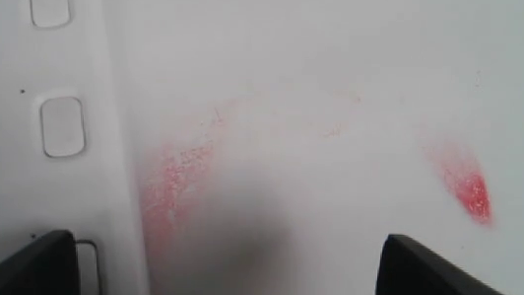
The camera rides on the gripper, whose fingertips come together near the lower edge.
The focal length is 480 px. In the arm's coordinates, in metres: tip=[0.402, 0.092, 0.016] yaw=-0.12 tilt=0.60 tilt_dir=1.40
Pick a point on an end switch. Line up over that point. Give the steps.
End switch: at (90, 273)
Where the gripper would land: (221, 289)
Offset right in the image ≈ -0.035 m
Offset up in the image ≈ 0.004 m
Image right, in the arm's axes = (cos(yaw), sin(yaw)) = (cos(-0.12), sin(-0.12)) = (0.993, -0.120)
Image up, in the arm's axes = (-sin(yaw), cos(yaw)) = (0.120, 0.993)
Move = offset right · image right + offset up · image up = -0.035 · (0.993, -0.120) + 0.004 · (0.120, 0.993) = (-0.034, 0.008) m
Goal = tip + move = (0.402, 0.092) + (-0.034, 0.008) = (0.368, 0.100) m
Distance to move = √((-0.034)² + 0.008²) = 0.035 m
Lined up before the move (within 0.02 m)? 0.035 ≥ 0.02, so no
